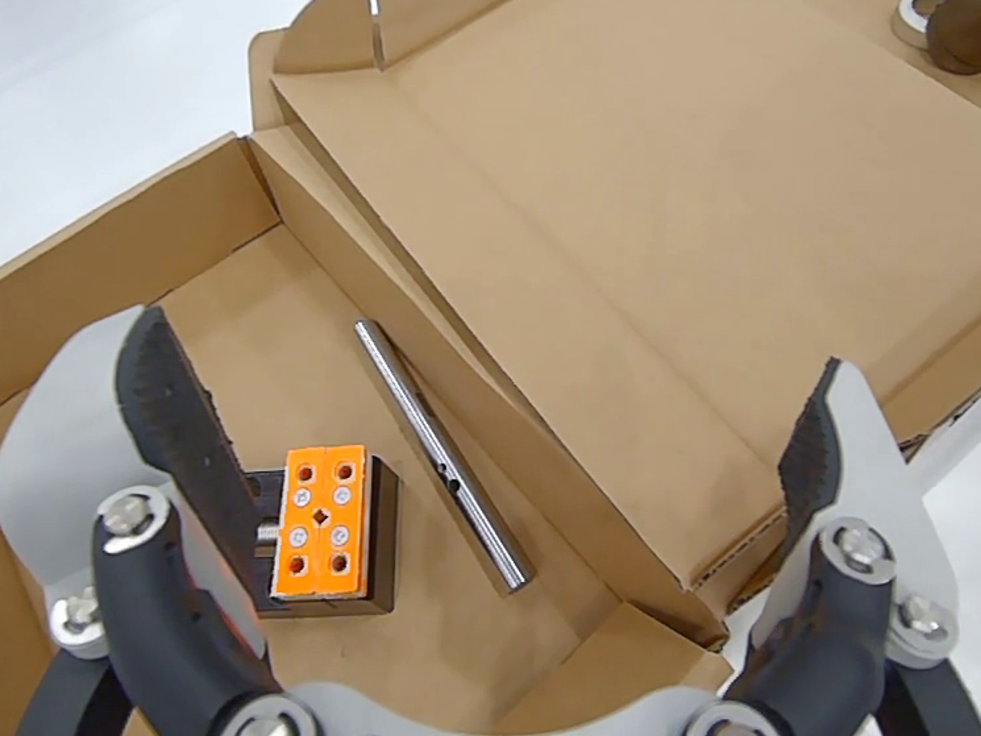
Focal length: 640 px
For a two-finger grasp, how wide is the orange block? Report lengths in m. Round it. It's about 0.03 m across.
How long is the orange block in actual size? Report lengths in m. Round it. Probably 0.06 m.
The orange block at (x=323, y=557) and the cardboard box at (x=661, y=161): distance? Report lengths in m. Round it. ~0.23 m
How far does the camera sit from the orange block? Report lengths in m. Round it. Somewhere near 0.23 m.
